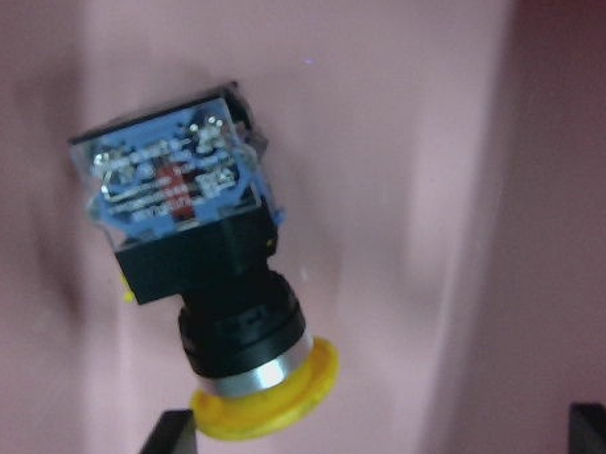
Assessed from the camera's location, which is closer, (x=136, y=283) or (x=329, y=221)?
(x=136, y=283)

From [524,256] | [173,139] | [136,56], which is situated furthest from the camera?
[524,256]

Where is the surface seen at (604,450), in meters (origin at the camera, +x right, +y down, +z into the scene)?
(0.062, 0.046, 0.125)

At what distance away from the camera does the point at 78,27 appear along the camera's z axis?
0.465 ft

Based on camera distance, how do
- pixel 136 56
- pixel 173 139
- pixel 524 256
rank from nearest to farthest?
pixel 173 139 → pixel 136 56 → pixel 524 256

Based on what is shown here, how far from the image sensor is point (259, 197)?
0.127 metres

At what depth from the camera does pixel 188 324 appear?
140 mm

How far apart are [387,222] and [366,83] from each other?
0.121 ft

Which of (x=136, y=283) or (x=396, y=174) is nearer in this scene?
(x=136, y=283)

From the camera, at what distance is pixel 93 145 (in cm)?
12.3

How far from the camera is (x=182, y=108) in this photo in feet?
0.395

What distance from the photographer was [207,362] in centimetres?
13.9

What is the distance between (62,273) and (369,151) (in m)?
0.086

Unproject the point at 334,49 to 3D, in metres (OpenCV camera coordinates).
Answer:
(0.008, -0.042, 0.145)

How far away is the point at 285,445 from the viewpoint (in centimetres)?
18.7

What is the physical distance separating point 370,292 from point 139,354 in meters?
0.066

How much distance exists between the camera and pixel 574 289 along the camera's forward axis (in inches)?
6.70

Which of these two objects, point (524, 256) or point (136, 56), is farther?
point (524, 256)

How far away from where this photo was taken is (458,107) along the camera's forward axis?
0.493ft

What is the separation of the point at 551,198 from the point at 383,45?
61 mm

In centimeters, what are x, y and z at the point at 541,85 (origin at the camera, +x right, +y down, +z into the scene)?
(5.9, -3.5, 14.9)
